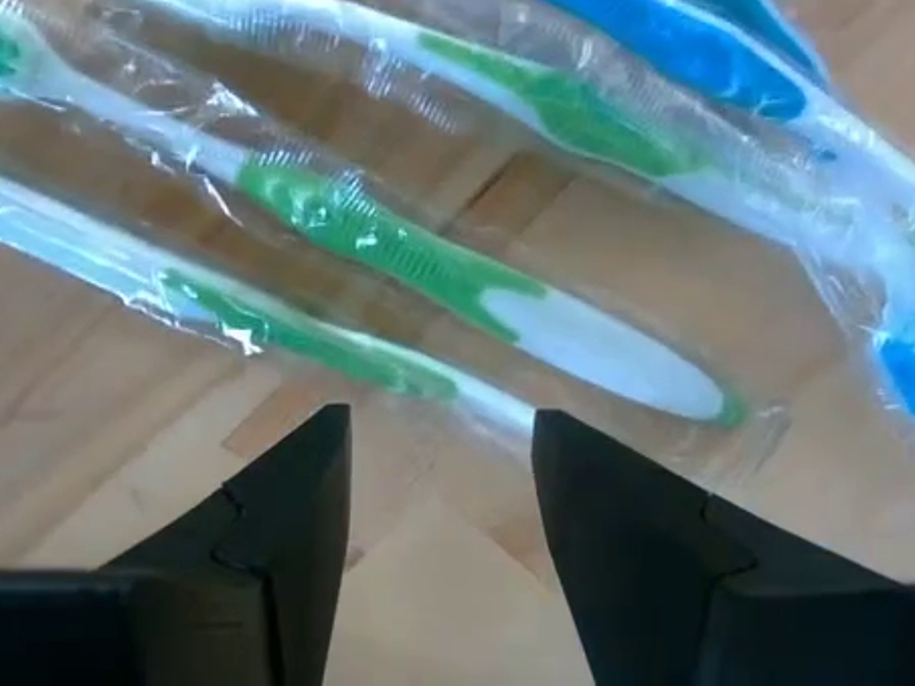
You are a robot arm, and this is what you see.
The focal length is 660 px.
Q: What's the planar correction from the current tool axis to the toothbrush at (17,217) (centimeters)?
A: Left 7.3 centimeters, up 3.5 centimeters.
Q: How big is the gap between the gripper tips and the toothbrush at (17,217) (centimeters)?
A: 8.2 centimeters.
